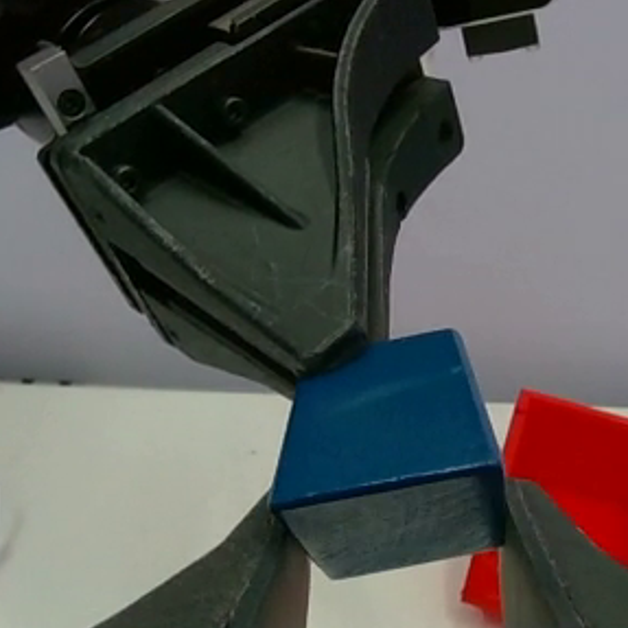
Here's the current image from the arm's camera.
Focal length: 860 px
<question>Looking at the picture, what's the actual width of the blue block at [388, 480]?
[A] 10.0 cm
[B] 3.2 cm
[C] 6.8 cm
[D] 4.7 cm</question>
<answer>B</answer>
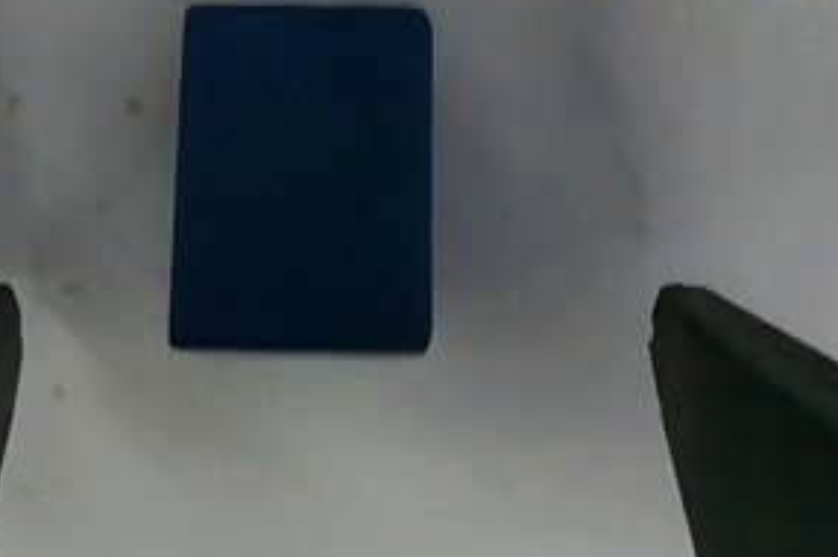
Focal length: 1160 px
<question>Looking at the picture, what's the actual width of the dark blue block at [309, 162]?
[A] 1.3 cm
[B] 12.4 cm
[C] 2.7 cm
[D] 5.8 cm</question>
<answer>C</answer>
